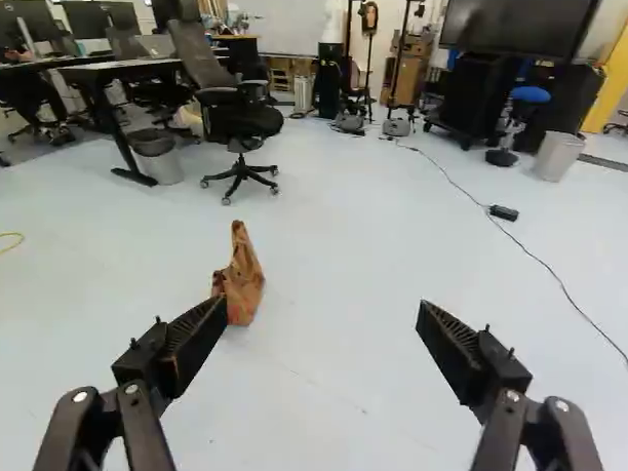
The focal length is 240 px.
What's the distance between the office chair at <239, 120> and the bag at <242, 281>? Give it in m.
1.17
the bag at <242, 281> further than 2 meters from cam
No.
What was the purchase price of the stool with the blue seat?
The photo cannot show its price.
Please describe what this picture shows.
The picture shows a workspace with a pale floor on which a crumpled brown item lies before two black gripper fingers, with chairs, desks, bins and a large dark screen in the background.
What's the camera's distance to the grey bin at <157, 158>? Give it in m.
2.05
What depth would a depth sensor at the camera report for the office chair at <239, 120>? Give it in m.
1.71
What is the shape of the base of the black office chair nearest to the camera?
The base is star-shaped, with arms radiating from a central column.
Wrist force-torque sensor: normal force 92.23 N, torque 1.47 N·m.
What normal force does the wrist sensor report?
92.23 N.
